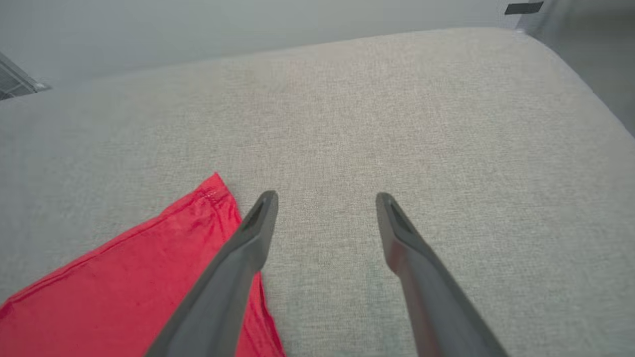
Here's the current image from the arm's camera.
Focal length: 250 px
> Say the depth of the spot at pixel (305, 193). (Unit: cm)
19.9
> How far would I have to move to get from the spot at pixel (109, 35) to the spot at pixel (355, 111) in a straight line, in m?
0.612
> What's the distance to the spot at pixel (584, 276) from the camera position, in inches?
6.0
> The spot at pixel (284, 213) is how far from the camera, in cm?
19.3
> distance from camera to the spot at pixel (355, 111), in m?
0.242
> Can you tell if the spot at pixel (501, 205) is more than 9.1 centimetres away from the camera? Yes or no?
yes
